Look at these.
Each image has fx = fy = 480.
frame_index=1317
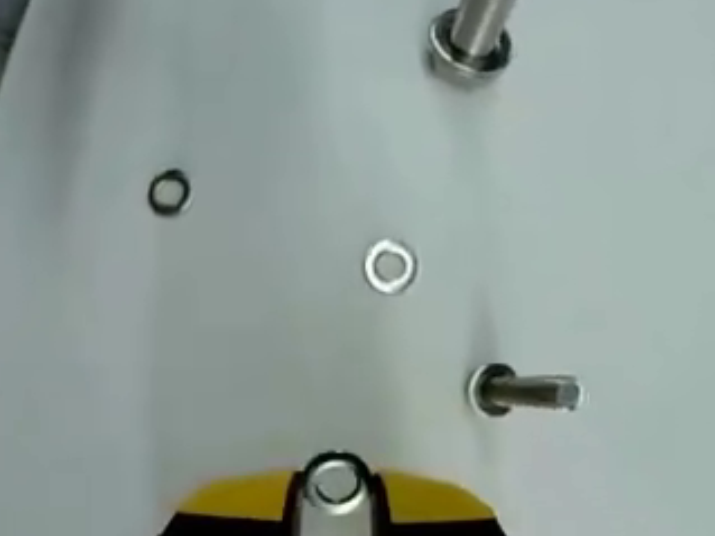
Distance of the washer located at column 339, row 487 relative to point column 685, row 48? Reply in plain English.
I get 29.7 cm.
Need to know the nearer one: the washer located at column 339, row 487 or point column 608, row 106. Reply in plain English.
The washer located at column 339, row 487 is nearer.
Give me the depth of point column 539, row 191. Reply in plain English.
Its depth is about 18.5 cm.
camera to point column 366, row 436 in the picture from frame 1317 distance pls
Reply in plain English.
16.0 cm, roughly.
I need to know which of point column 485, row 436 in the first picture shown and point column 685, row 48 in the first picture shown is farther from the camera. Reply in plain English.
I think point column 685, row 48 in the first picture shown.
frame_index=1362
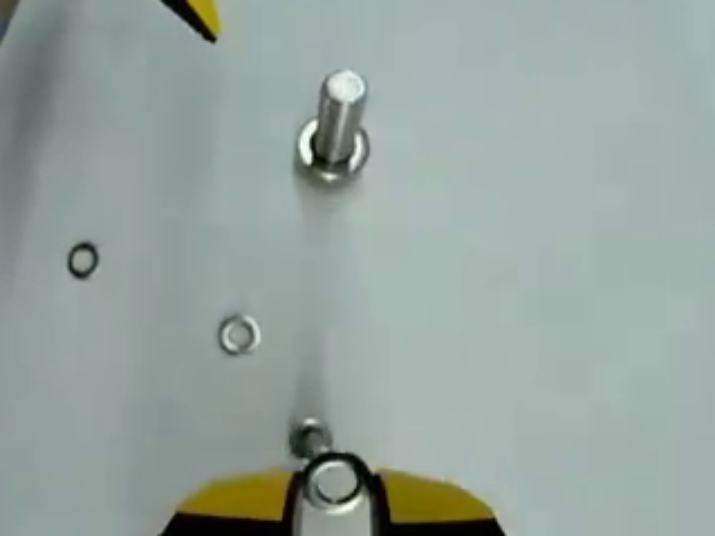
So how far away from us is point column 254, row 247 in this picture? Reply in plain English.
The camera is 22.8 cm from point column 254, row 247.
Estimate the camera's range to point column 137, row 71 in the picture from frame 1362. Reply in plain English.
Maybe 24.4 cm.
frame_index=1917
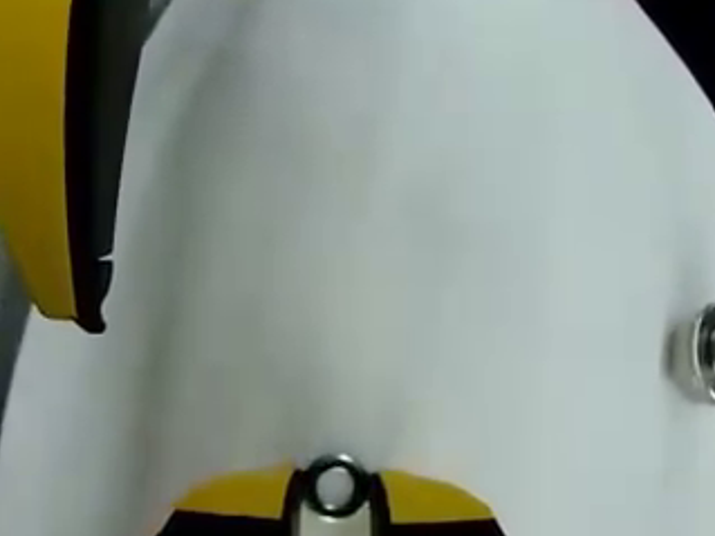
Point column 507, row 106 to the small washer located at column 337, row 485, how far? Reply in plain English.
It's about 14.3 cm.
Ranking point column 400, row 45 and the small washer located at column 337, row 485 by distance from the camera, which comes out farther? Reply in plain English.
That would be point column 400, row 45.
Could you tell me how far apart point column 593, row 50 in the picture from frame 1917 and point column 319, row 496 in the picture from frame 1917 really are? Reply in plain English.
Best guess: 21.1 cm.
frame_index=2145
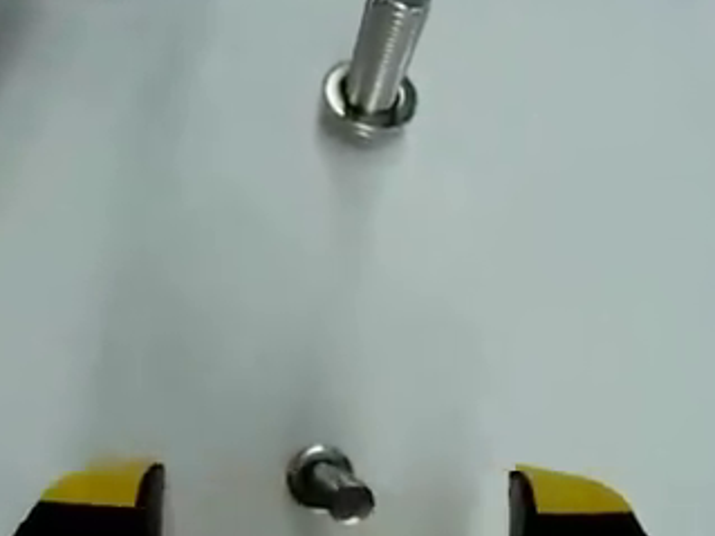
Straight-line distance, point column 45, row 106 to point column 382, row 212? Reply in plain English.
I'd say 15.3 cm.
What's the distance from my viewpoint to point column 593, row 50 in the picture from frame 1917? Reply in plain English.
Estimated at 18.3 cm.
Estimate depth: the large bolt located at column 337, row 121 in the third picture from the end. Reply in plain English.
Roughly 19.3 cm.
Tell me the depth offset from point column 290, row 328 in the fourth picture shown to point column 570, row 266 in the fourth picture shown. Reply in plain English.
Approximately 2.9 cm.
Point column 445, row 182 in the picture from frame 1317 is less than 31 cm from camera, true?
yes
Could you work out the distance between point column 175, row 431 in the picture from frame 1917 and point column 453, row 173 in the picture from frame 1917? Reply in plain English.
Best guess: 11.9 cm.
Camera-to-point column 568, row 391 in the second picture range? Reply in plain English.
The camera is 23.5 cm from point column 568, row 391 in the second picture.
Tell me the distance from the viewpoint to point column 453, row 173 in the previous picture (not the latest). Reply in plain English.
It's roughly 15.5 cm from the lens.
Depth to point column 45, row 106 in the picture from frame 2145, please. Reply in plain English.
Around 16.7 cm.
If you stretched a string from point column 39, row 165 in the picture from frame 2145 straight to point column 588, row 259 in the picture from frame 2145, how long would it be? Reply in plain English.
Around 23.1 cm.
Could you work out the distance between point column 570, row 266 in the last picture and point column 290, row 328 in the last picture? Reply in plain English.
The distance is about 11.6 cm.
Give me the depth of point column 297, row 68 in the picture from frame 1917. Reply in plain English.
Close to 16.5 cm.
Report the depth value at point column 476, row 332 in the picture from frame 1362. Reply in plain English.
23.5 cm, roughly.
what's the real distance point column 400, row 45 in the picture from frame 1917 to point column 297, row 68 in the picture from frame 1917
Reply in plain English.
~4.2 cm
